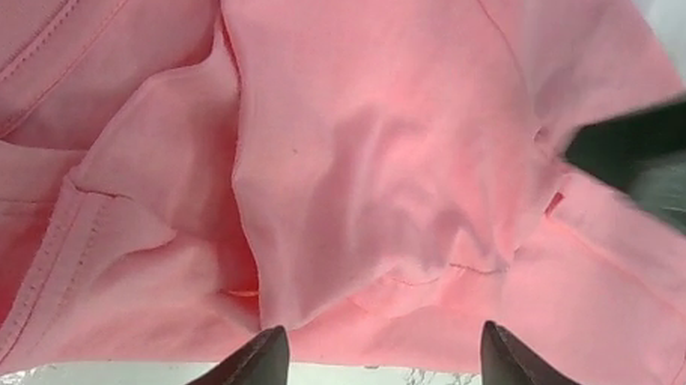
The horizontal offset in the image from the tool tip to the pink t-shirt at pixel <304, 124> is 1.0 in left.
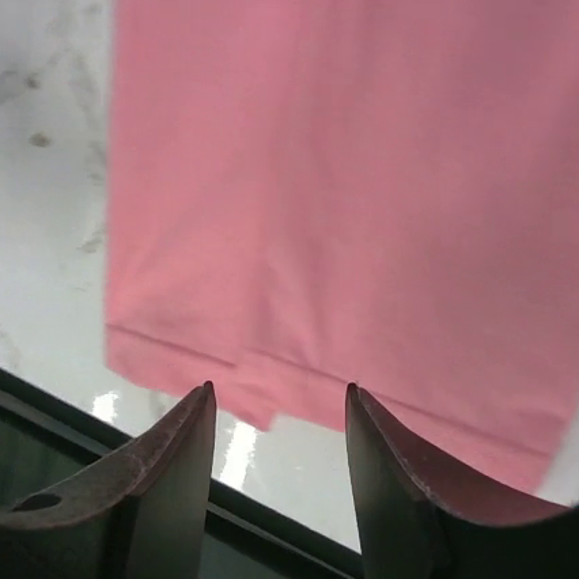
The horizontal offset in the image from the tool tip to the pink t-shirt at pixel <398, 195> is 1.8 in right.
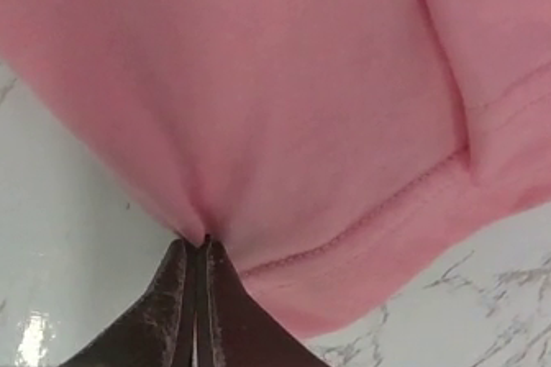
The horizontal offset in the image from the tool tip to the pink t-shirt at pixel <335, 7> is 1.1 in right.
